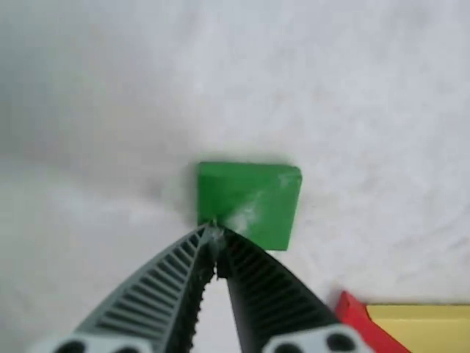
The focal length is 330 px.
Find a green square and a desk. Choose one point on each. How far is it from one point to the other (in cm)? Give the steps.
Green square: at (253, 199), depth ≈ 12.1 cm
Desk: at (367, 88), depth ≈ 10.5 cm
Difference across the image ≈ 5.0 cm
Depth difference = 12.1 − 10.5 = 1.6 cm
Straight-line distance = √(difference across the image² + depth difference²) = √(5.0² + 1.6²) = 5.2 cm
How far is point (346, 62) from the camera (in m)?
0.101
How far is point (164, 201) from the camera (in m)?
0.128
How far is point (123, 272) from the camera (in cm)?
15.0
